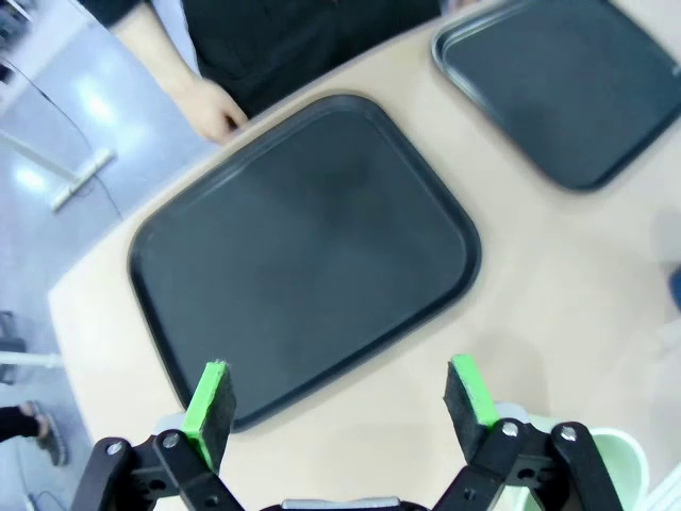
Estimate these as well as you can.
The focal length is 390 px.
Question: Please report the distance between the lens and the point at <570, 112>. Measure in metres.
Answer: 0.362

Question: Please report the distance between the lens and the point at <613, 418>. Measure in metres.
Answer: 0.290

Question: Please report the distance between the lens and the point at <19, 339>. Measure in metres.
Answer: 1.536

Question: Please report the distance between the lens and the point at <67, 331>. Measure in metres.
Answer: 0.428

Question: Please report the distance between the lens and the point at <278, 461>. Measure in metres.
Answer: 0.344

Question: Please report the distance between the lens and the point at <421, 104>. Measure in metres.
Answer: 0.399

